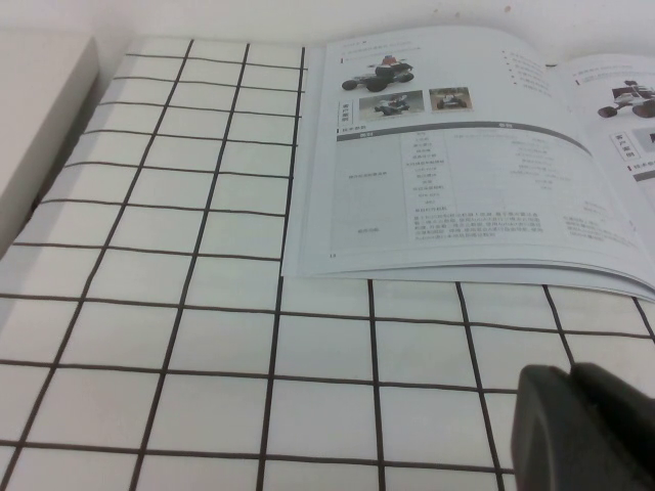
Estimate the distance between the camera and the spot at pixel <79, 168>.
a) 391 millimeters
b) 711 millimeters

a

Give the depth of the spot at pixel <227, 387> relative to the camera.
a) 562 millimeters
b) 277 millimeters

b

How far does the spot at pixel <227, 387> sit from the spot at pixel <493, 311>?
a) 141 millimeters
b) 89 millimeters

a

